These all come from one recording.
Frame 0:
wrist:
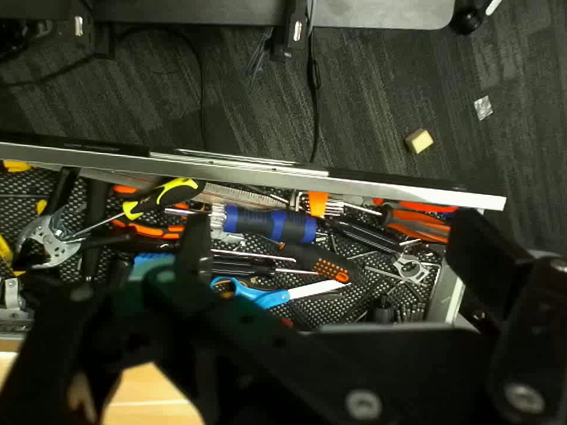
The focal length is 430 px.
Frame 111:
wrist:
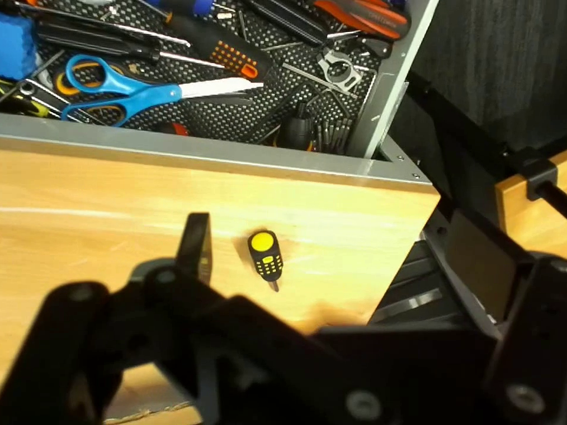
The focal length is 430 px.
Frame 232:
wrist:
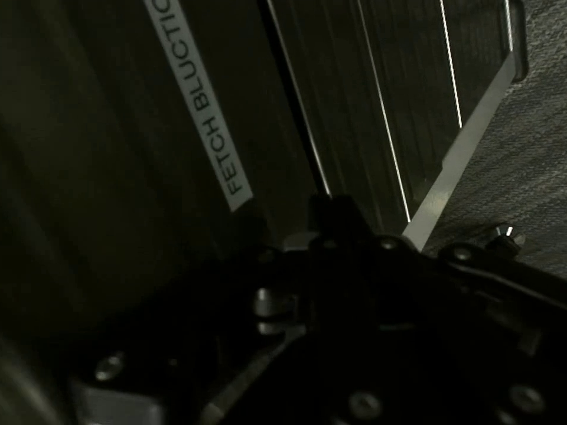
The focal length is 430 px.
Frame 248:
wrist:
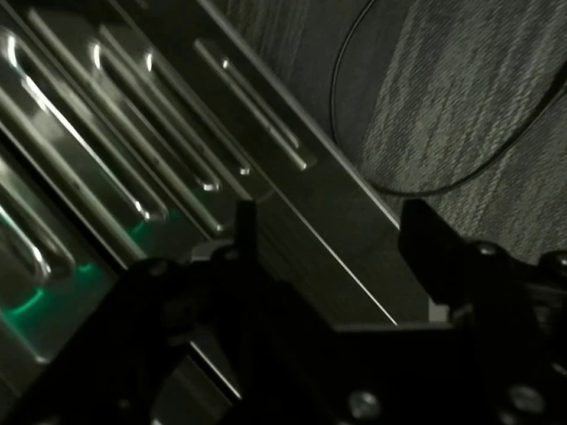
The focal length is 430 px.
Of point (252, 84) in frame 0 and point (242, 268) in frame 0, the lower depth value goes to point (242, 268) in frame 0.
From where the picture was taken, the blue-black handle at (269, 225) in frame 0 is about 21 in away.
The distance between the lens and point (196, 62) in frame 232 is 5 in.
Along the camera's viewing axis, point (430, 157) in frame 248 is 34 in out.
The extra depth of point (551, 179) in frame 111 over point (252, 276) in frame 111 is 10 in.
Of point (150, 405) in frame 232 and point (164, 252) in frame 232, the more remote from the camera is point (164, 252) in frame 232.
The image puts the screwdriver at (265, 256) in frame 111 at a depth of 16 in.
